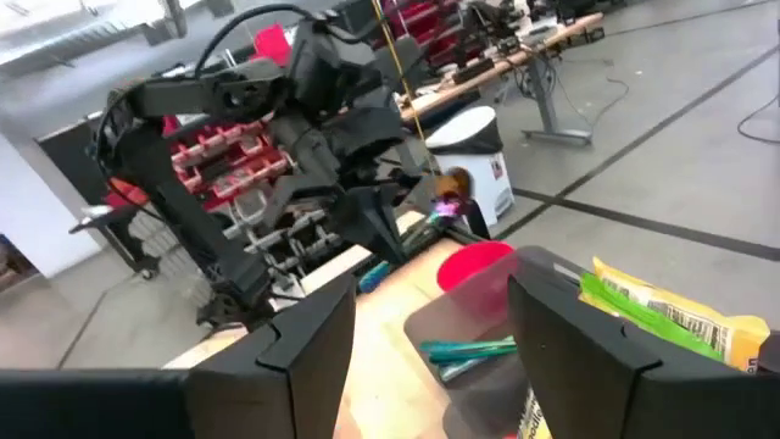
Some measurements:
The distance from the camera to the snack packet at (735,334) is two hundred forty-four millimetres.
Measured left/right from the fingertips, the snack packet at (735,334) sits two hundred four millimetres to the right.
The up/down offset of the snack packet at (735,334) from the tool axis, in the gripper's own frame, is ninety-six millimetres down.
